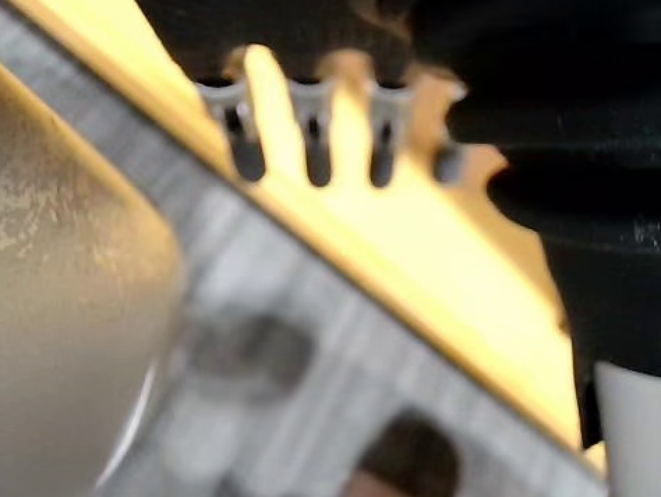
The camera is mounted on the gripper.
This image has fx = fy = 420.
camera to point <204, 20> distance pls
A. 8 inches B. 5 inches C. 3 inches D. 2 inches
C
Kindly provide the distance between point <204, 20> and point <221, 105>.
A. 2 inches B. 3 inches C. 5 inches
A
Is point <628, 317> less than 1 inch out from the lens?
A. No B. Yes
A
